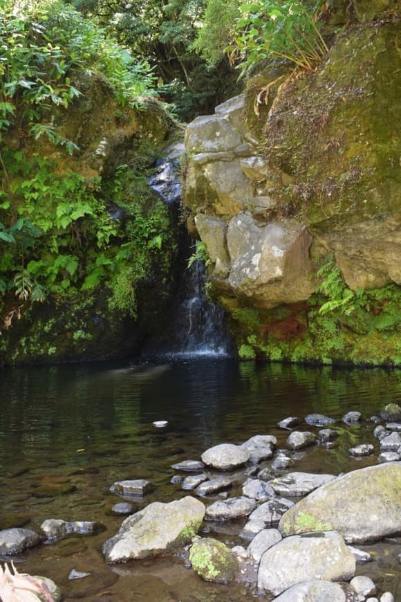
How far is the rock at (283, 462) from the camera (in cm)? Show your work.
Endpoints: (272, 462), (293, 462)
Real size ≈ 17.2 cm
Apparent size = 293 − 272 = 21 px
Focal length ≈ 510 px
Depth = focal length × real size / apparent size = 510 × 17.2 / 21 = 417.7 cm
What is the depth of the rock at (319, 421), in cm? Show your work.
Endpoints: (304, 418), (334, 422)
Real size ≈ 32.5 cm
Apparent size = √((334 − 304)² + (422 − 418)²) = 30 px
Depth = focal length × real size / apparent size = 510 × 32.5 / 30 = 552.5 cm
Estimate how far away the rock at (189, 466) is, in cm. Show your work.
Endpoints: (170, 467), (204, 465)
Real size ≈ 27.6 cm
Apparent size = √((204 − 170)² + (467 − 465)²) = 34 px
Depth = focal length × real size / apparent size = 510 × 27.6 / 34 = 414.0 cm
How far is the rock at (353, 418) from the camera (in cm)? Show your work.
Endpoints: (342, 418), (361, 418)
Real size ≈ 20.8 cm
Apparent size = 361 − 342 = 19 px
Depth = focal length × real size / apparent size = 510 × 20.8 / 19 = 558.3 cm
